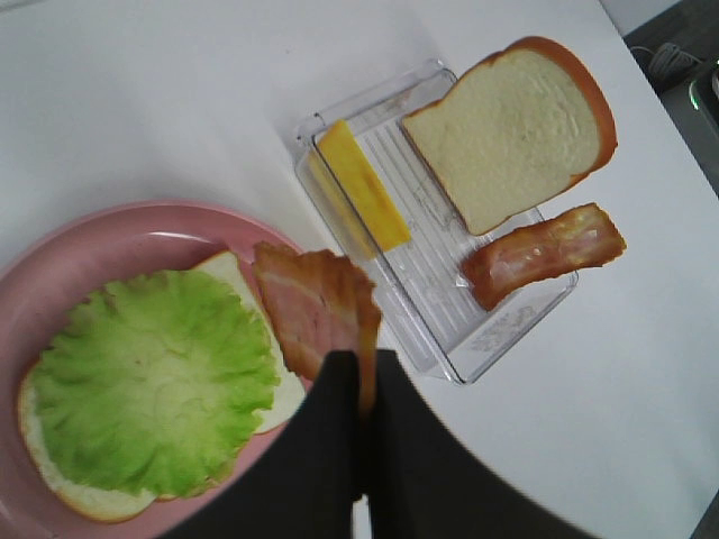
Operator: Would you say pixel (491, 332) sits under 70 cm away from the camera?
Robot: yes
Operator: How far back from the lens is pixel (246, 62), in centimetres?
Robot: 38.9 cm
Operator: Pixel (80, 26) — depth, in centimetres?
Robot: 34.7 cm
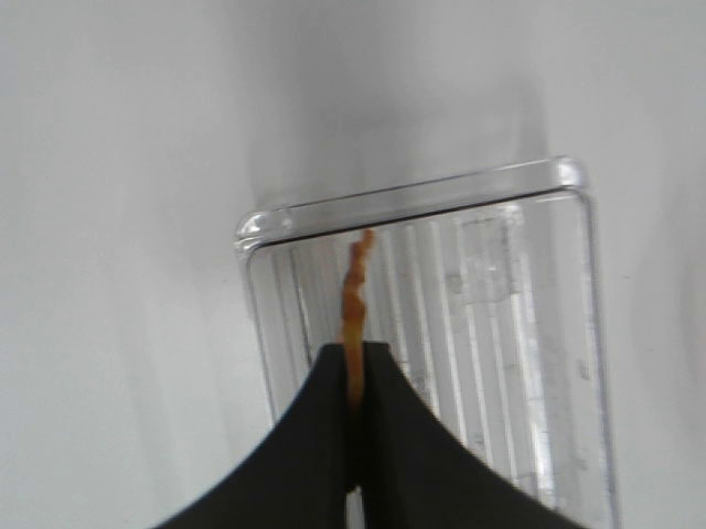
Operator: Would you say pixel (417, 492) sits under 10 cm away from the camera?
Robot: yes
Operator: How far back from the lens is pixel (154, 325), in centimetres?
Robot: 24.2 cm
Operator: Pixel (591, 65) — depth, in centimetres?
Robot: 24.2 cm
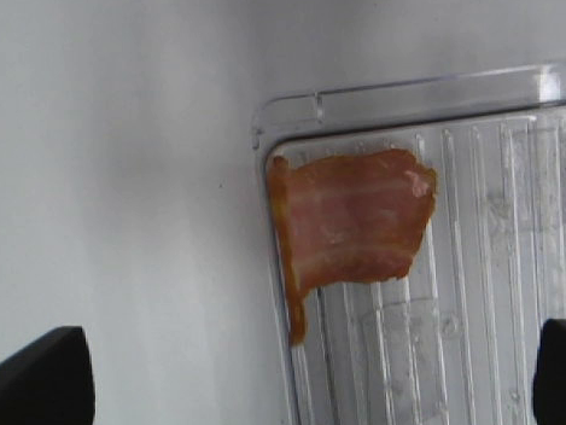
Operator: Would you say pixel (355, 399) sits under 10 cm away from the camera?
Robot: no
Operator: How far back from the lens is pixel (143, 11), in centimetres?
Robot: 21.5 cm
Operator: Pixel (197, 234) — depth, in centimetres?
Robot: 22.8 cm
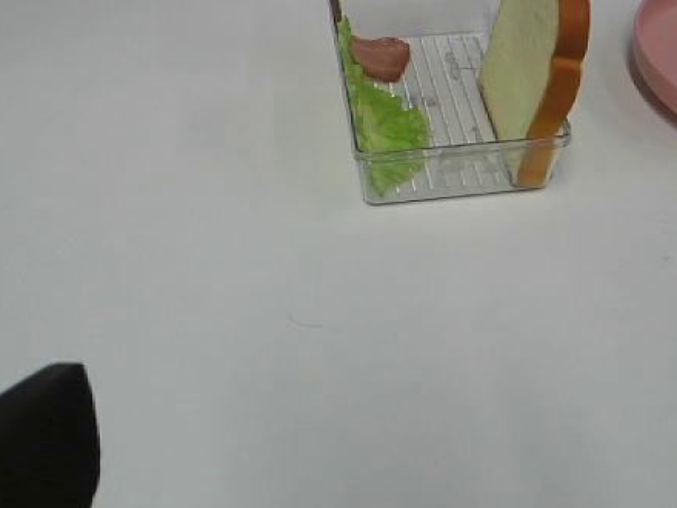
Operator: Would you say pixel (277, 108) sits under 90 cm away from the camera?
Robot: yes
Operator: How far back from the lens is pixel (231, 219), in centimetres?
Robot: 47.8 cm
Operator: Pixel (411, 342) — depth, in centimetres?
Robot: 41.7 cm
